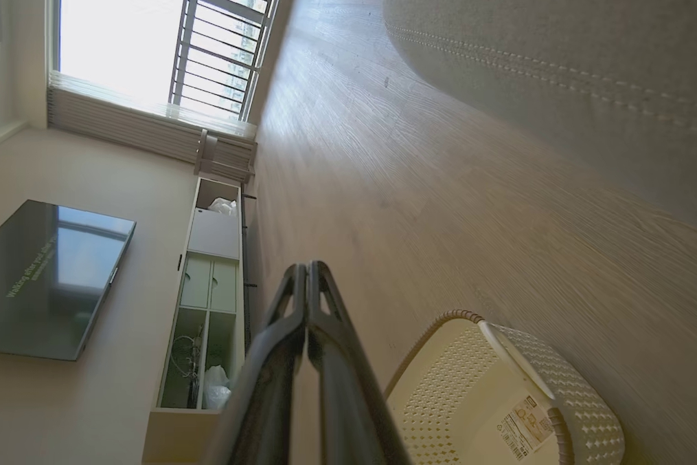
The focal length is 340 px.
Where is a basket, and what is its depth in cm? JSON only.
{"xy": [493, 404], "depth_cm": 50.2}
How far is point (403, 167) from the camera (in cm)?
89.1
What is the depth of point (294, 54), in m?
2.54
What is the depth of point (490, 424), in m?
0.50
